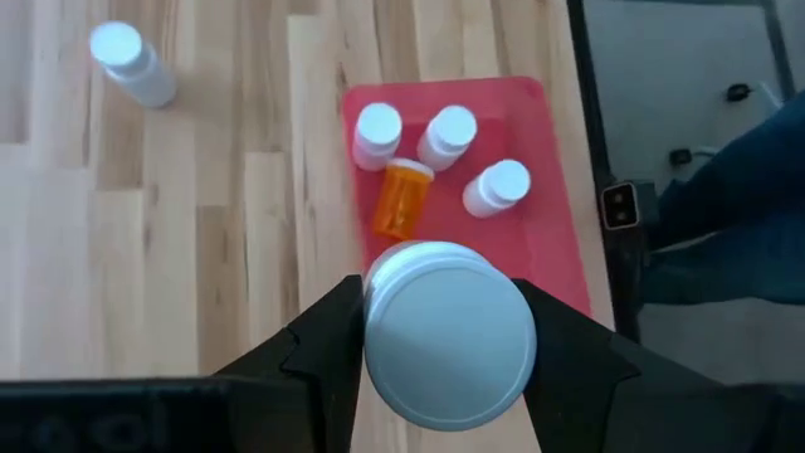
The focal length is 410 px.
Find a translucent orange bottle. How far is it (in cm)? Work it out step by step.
Location: (409, 175)
Opposite edges: (392, 236), (413, 162)
Span in the image = sqrt((413 - 392)^2 + (236 - 162)^2) = 77 px
True span ≈ 6.8 cm
Distance = focal length * true span / span in the image = 410 * 6.8 / 77 = 36.2 cm
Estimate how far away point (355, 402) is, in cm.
9.2
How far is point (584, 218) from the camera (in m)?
0.435
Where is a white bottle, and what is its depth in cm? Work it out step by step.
Location: (123, 54)
Opposite edges: (117, 82), (151, 45)
Span in the image = sqrt((151 - 117)^2 + (82 - 45)^2) = 50 px
True span ≈ 4.1 cm
Distance = focal length * true span / span in the image = 410 * 4.1 / 50 = 33.6 cm
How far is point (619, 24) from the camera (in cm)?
160.3
